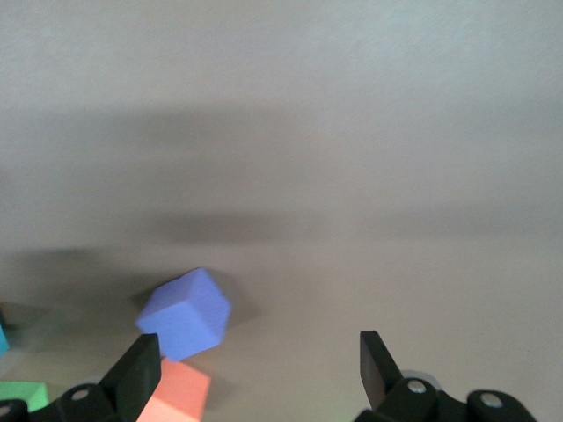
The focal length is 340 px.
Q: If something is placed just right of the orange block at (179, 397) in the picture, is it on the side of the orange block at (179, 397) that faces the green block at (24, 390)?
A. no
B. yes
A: A.
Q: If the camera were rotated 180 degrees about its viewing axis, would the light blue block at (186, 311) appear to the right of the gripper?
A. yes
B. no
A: A.
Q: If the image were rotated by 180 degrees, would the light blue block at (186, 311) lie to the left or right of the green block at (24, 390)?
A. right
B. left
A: B.
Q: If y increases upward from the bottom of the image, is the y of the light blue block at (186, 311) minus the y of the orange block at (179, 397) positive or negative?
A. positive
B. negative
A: A.
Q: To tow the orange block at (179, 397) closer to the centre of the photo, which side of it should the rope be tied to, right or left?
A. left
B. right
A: B.
